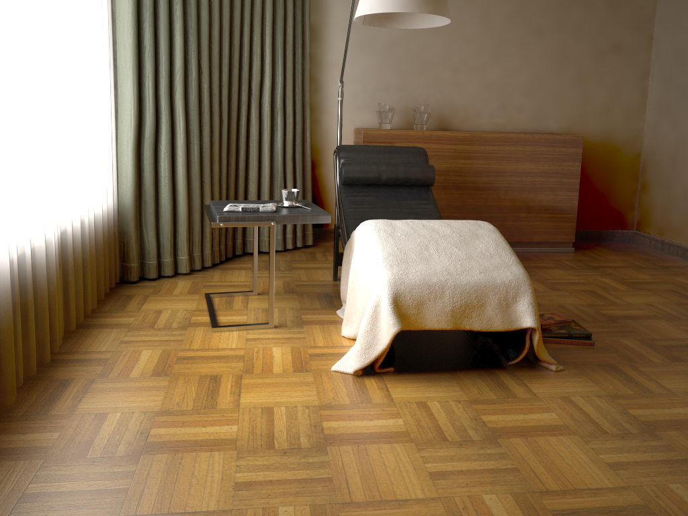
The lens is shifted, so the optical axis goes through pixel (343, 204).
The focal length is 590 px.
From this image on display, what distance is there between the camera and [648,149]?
4.91 m

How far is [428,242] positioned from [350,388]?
68cm

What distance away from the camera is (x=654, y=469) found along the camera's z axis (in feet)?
5.46

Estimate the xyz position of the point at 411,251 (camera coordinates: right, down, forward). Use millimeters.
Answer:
(270, 188, 2375)

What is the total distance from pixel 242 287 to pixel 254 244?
1.08 feet

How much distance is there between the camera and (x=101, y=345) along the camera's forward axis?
2.44 m

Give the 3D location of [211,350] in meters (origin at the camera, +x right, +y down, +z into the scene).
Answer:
(-0.54, 0.60, 2.43)

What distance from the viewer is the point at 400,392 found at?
2100 millimetres

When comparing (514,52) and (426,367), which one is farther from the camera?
(514,52)

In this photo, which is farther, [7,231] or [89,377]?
[89,377]

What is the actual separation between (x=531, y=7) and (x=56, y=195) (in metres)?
3.85

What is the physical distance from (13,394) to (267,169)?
2444 millimetres

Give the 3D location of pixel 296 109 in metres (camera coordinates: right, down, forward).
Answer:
(-0.34, -0.68, 4.25)

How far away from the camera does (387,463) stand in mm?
1657

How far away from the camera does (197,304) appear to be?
9.89 ft

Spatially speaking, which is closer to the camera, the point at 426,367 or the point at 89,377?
the point at 89,377

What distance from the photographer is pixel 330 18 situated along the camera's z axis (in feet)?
14.7

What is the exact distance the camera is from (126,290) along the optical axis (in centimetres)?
322

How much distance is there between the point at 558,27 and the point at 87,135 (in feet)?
12.2

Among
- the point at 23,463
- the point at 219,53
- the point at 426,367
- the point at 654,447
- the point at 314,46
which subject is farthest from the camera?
the point at 314,46

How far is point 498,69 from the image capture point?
4.72 metres

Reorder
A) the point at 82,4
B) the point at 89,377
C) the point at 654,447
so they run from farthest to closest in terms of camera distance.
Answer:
the point at 82,4 → the point at 89,377 → the point at 654,447

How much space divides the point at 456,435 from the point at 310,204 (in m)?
1.49
